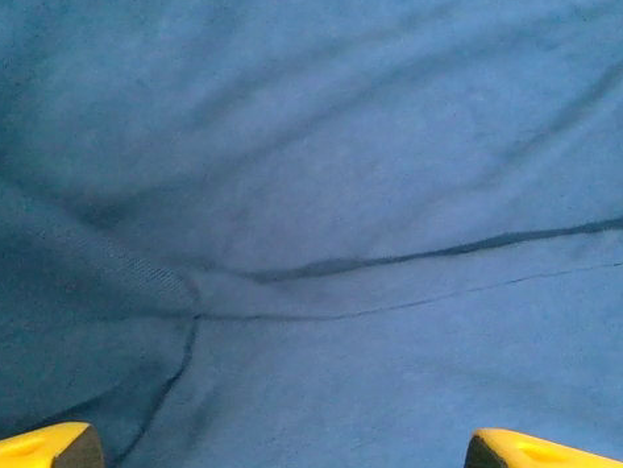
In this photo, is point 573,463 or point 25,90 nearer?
point 573,463

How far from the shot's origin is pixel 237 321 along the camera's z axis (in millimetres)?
141

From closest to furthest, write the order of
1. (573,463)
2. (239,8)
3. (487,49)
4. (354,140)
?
(573,463), (239,8), (354,140), (487,49)

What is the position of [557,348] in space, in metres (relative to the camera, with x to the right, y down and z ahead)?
(0.111, 0.052, 0.237)

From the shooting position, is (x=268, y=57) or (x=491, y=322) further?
(x=491, y=322)

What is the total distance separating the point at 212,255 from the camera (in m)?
0.14

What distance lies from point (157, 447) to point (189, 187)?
0.07m

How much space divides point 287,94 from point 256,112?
14 mm

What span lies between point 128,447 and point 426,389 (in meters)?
0.11

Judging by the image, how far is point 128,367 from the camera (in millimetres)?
119

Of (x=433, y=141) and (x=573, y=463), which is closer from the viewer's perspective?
(x=573, y=463)

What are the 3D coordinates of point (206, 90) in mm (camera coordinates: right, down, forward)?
(-29, -40, 145)

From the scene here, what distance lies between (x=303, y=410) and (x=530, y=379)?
4.67 inches

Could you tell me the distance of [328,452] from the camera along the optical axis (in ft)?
0.51

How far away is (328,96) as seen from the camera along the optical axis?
0.17 meters

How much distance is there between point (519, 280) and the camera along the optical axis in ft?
0.74

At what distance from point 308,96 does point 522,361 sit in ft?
0.46

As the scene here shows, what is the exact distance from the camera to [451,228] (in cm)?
20.1

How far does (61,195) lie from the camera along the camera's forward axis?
11.7 centimetres

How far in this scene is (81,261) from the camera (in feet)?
0.38

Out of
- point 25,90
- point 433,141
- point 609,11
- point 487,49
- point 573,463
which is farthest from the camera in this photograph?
point 609,11

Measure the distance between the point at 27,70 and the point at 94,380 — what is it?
0.238 feet

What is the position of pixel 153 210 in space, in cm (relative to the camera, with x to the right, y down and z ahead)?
(-4.0, -0.6, 13.1)
